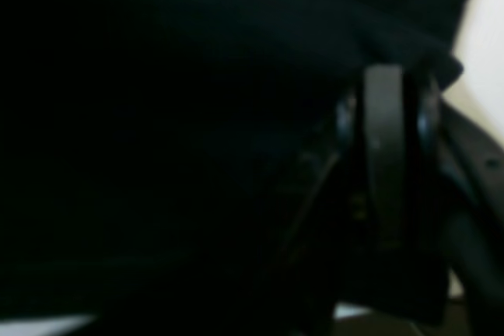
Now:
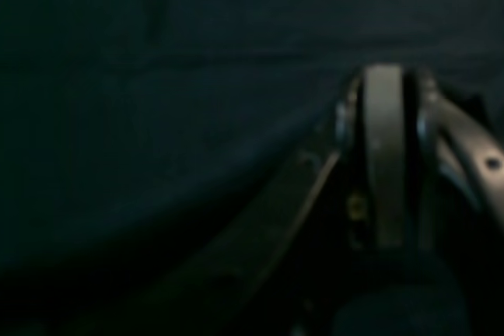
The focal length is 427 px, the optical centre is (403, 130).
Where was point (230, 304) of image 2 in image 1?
on the gripper
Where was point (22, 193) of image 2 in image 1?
out of view
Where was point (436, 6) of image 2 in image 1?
out of view
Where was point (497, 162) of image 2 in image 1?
on the gripper
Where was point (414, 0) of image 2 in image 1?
out of view
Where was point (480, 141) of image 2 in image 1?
on the gripper
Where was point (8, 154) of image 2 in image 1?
out of view
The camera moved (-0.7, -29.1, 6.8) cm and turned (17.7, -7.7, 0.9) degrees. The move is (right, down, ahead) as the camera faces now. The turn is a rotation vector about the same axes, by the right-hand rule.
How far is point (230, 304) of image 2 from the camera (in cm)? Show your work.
Same point in image 1: it moves with the camera, so can't triangulate
Depth ≈ 5.2 cm
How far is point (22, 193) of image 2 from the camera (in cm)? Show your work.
Same point in image 1: out of view, so can't triangulate
Depth ≈ 20.1 cm
